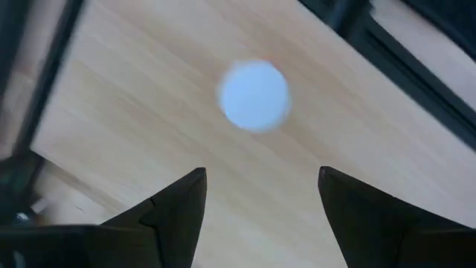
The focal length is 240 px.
Q: Measure how far the white cap seen at (253, 95) is from the gripper's fingertips.
a) 8.6 cm b) 1.9 cm c) 4.1 cm d) 18.3 cm
A: c
